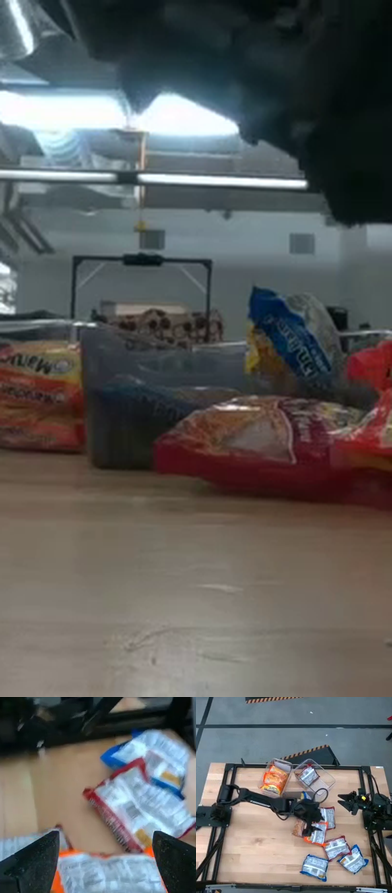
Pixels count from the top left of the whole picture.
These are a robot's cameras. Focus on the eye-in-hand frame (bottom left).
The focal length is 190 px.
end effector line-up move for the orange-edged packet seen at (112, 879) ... 0.5 inches to the right / 2.7 inches down.
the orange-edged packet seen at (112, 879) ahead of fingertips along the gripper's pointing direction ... 1.7 inches.
